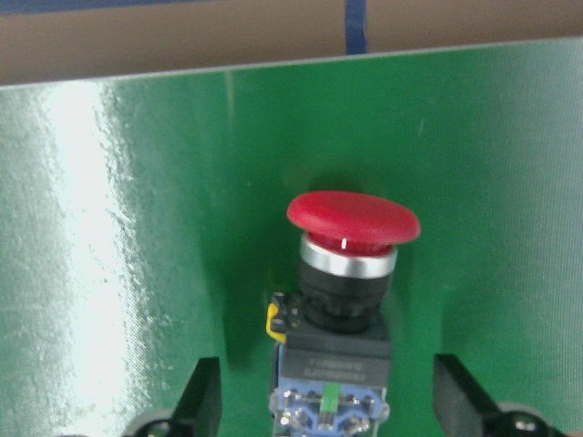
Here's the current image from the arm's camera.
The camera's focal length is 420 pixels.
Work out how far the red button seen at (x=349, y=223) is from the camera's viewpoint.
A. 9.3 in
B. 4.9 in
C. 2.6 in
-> B. 4.9 in
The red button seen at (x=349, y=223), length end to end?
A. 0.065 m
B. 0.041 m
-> B. 0.041 m
